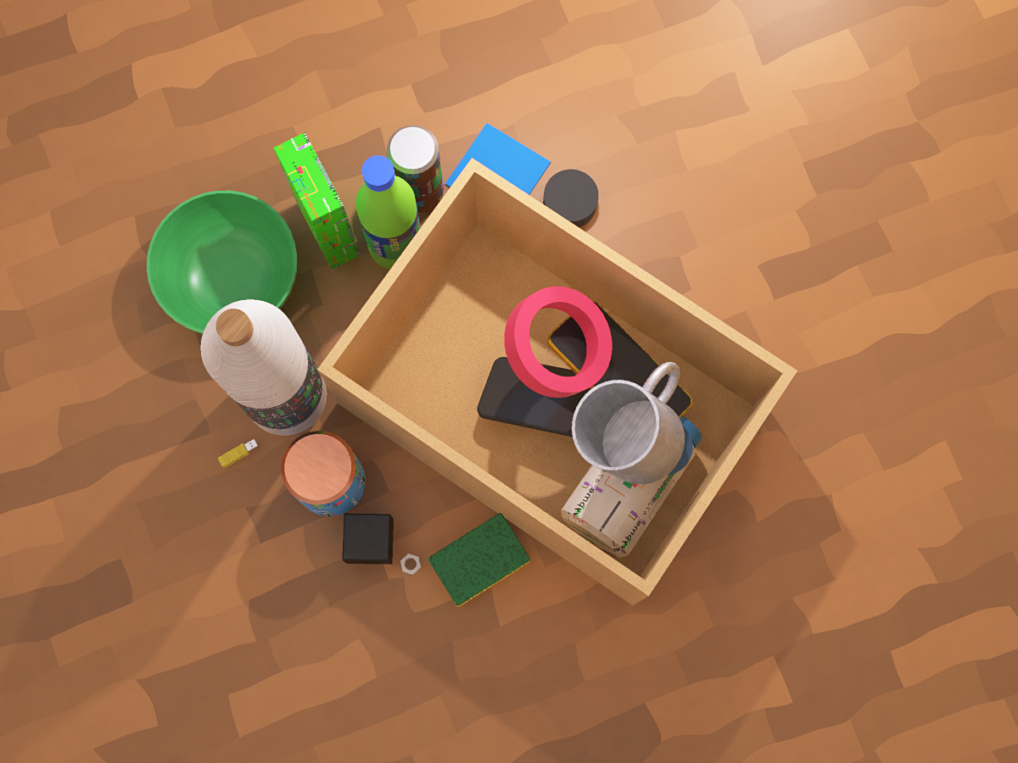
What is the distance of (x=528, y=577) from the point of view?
151.0cm

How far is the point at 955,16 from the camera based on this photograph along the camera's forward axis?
1.642m

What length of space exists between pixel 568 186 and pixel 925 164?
0.401 metres

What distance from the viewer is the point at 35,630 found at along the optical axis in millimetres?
1497

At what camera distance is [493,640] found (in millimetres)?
1497

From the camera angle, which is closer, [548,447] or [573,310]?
[573,310]

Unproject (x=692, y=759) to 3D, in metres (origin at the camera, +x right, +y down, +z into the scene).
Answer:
(0.188, 0.386, 1.474)

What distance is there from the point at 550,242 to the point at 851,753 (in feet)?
1.991

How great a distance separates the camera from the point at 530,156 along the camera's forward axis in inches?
63.07

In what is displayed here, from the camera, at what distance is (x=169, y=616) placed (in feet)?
4.923

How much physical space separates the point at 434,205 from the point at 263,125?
217 mm

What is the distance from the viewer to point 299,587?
1.507 metres

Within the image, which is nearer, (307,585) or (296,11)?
(307,585)

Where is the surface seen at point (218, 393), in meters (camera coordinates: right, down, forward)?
(-0.312, 0.013, 1.549)

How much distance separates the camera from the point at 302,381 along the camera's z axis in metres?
1.388

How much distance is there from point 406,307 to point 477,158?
202mm

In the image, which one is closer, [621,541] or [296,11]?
[621,541]
